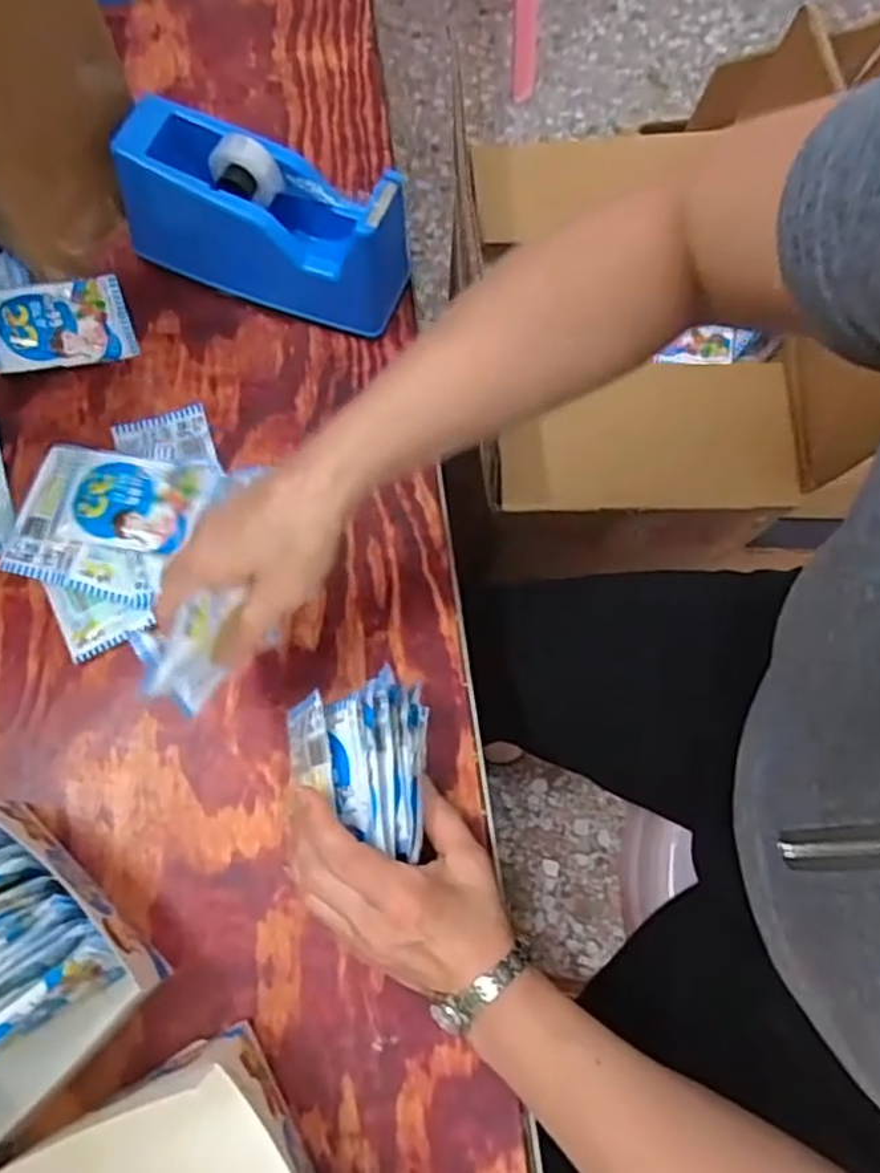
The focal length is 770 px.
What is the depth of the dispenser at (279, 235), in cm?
55.7
